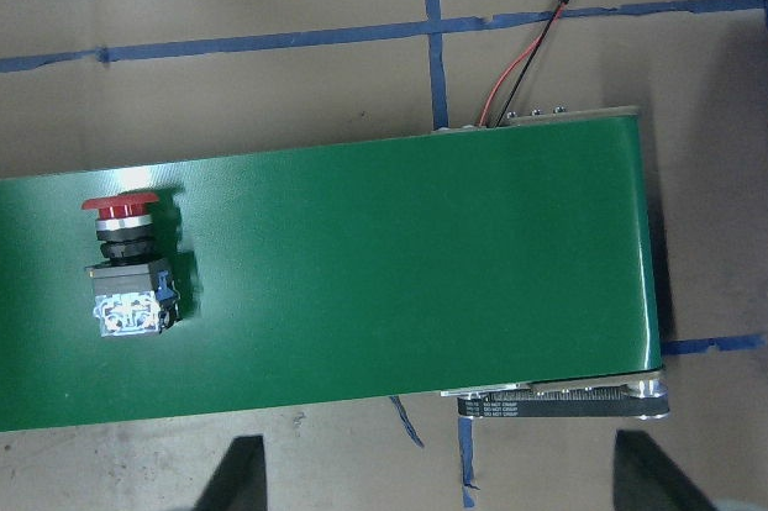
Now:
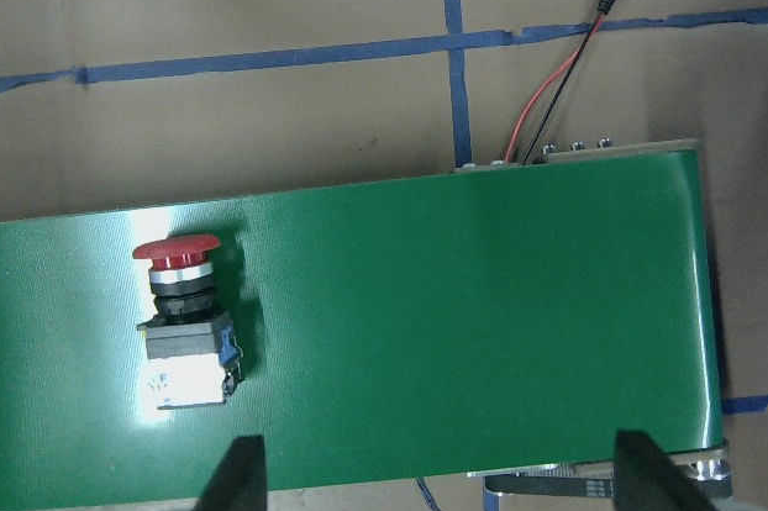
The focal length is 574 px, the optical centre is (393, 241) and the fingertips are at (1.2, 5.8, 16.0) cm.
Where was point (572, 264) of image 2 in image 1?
[528, 213]
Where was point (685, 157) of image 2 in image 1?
[628, 121]
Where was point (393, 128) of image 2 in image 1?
[379, 102]
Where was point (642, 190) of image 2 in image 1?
[590, 149]
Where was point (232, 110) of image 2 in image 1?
[236, 85]
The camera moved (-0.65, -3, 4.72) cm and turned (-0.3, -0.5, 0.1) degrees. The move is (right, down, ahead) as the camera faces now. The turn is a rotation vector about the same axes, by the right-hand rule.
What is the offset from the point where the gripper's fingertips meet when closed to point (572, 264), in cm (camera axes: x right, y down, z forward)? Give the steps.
Match in image 1: (528, 213)
Lens distortion: small
Without the rotation = (528, 213) rotated by (0.3, 0.5, -0.1) degrees = (533, 210)
Parallax in y = 210 − 264 = -54 px
Pixels from centre = 210 − 241 = -31 px
Depth = (focal length × move down − pixels from centre × move ahead) ÷ parallax = (574 × (-3) − (-31) × 4.72) ÷ (-54) = (-1722 − (-146.32)) ÷ (-54) = -1575.68 ÷ (-54) = 29.2 cm
Right of the camera = (x − centre x) × depth ÷ focal length = (572 − 393) × 29.2 ÷ 574 = 9.1 cm
Down from the camera = (y − centre y) × depth ÷ focal length = (264 − 241) × 29.2 ÷ 574 = 1.2 cm
From the fingertips = (right, down, depth) − fingertips = (9.1, 1.2, 29.2) − (1.2, 5.8, 16.0) = (7.9, -4.6, 13.2) cm
Would the fingertips close on that exact spot? no
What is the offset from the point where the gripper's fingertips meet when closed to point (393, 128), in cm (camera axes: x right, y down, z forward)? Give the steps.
Match in image 1: (379, 102)
Lens distortion: small
Without the rotation = (379, 102) rotated by (0.3, 0.5, -0.1) degrees = (384, 99)
Parallax in y = 99 − 128 = -29 px
Pixels from centre = 99 − 241 = -142 px
Depth = (focal length × move down − pixels from centre × move ahead) ÷ parallax = (574 × (-3) − (-142) × 4.72) ÷ (-29) = (-1722 − (-670.24)) ÷ (-29) = -1051.76 ÷ (-29) = 36.3 cm
Right of the camera = (x − centre x) × depth ÷ focal length = (393 − 393) × 36.3 ÷ 574 = 0.0 cm
Down from the camera = (y − centre y) × depth ÷ focal length = (128 − 241) × 36.3 ÷ 574 = -7.1 cm
From the fingertips = (right, down, depth) − fingertips = (0.0, -7.1, 36.3) − (1.2, 5.8, 16.0) = (-1.2, -12.9, 20.3) cm
Would the fingertips close on that exact spot? no
